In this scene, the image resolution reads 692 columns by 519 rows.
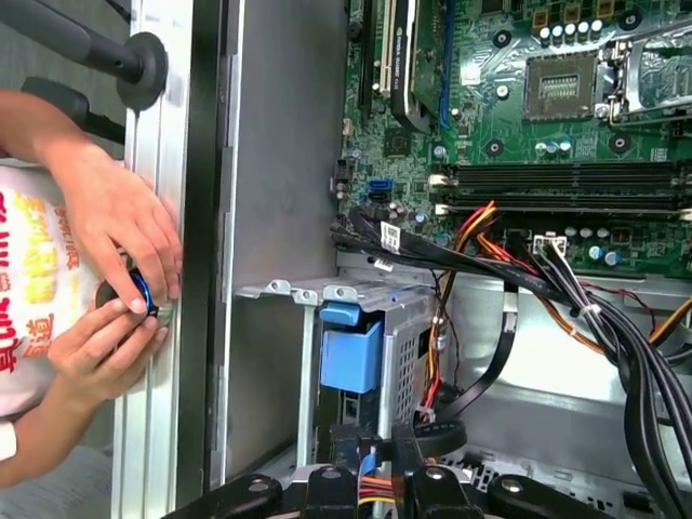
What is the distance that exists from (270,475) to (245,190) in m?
0.170

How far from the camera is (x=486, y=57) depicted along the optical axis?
0.297 m

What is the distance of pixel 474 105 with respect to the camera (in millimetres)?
301

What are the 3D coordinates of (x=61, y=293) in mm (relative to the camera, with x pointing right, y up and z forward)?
(-380, -40, 572)

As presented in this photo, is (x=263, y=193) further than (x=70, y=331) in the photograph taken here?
No

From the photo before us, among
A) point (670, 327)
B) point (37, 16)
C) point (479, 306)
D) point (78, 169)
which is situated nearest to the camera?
point (670, 327)

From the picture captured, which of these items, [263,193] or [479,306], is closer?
[263,193]

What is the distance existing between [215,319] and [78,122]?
2.037 ft

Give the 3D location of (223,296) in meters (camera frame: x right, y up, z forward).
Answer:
(-0.060, -0.016, 0.213)

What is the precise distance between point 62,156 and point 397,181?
36.2 cm

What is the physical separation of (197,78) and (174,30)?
30.7 cm

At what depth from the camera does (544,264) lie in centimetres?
24.7

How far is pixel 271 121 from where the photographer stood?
0.260 m

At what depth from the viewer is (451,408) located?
280 millimetres

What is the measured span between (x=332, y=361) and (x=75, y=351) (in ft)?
1.074

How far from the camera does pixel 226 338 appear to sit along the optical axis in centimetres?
21.4

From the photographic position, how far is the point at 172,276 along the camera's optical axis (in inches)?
17.38

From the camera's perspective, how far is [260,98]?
0.805ft

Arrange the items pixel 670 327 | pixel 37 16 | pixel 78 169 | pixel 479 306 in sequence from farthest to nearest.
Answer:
pixel 78 169
pixel 37 16
pixel 479 306
pixel 670 327

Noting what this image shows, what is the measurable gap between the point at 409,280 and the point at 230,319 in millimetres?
160

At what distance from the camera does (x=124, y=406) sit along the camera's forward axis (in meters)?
0.499

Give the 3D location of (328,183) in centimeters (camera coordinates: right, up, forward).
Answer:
(-1.2, 6.3, 33.4)

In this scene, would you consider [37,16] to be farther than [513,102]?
Yes
